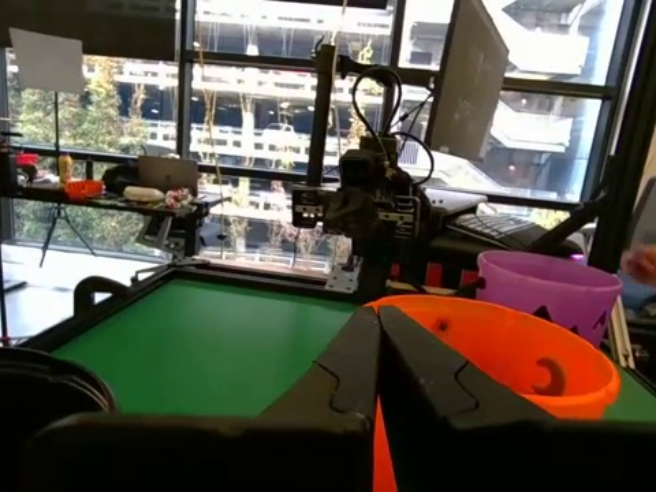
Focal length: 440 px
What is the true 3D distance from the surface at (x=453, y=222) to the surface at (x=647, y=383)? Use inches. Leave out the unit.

24.6

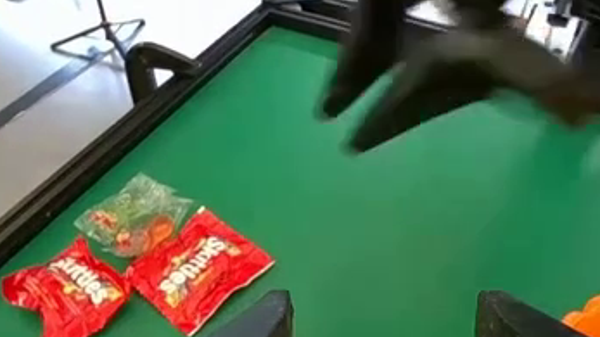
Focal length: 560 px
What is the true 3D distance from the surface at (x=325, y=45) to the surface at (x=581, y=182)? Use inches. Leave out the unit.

12.1

